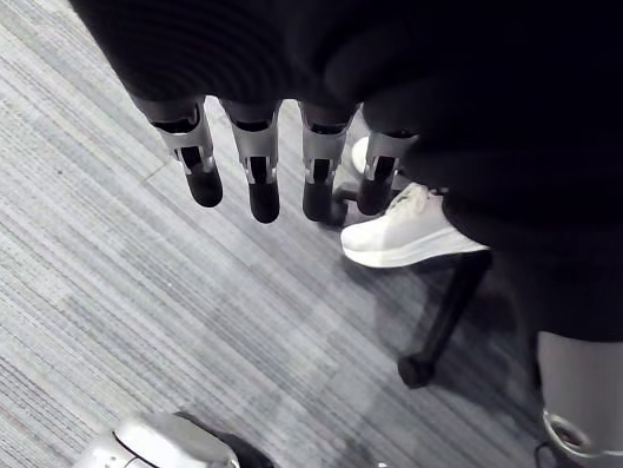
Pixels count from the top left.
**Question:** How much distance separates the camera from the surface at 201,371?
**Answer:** 23.7 inches

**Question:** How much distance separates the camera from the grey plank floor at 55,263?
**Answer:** 24.0 inches

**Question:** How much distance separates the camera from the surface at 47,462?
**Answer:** 20.4 inches

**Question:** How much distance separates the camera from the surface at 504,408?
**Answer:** 26.6 inches

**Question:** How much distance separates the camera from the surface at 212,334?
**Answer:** 24.6 inches

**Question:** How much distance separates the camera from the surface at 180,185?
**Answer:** 27.6 inches

